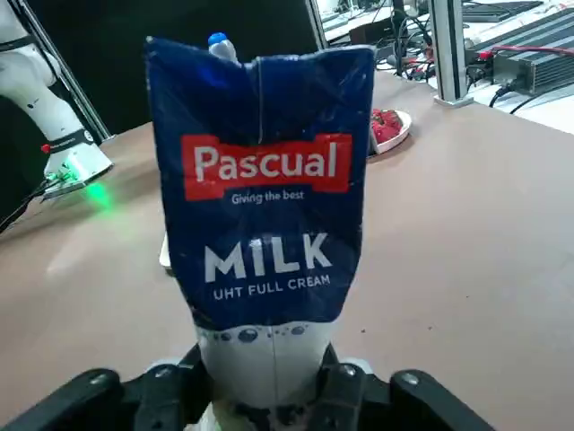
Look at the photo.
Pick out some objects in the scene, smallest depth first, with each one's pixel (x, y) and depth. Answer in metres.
- white bowl: [164, 258]; 0.512 m
- black metal power supply: [530, 73]; 0.576 m
- red strawberry: [386, 126]; 0.606 m
- white bowl: [405, 118]; 0.627 m

